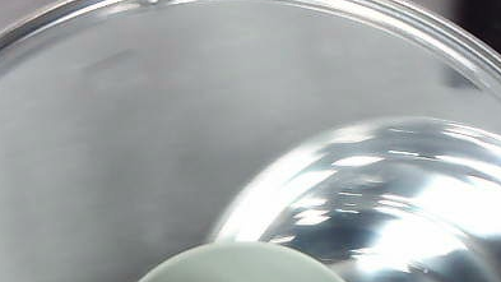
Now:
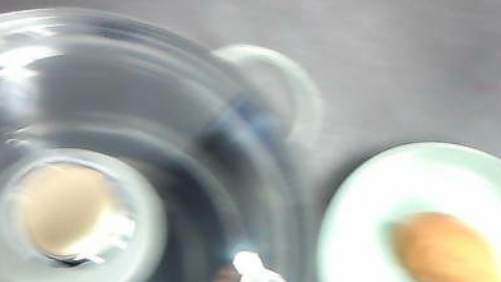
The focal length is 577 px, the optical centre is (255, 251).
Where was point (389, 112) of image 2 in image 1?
out of view
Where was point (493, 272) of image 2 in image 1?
out of view
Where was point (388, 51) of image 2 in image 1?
out of view
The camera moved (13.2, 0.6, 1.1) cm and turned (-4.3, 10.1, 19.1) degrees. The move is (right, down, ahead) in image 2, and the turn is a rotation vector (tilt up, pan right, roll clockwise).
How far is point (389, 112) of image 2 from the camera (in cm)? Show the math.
In image 1: out of view, so can't triangulate
Depth ~ 50.0 cm
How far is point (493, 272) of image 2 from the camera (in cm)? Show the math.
In image 1: out of view, so can't triangulate
Depth ~ 42.6 cm
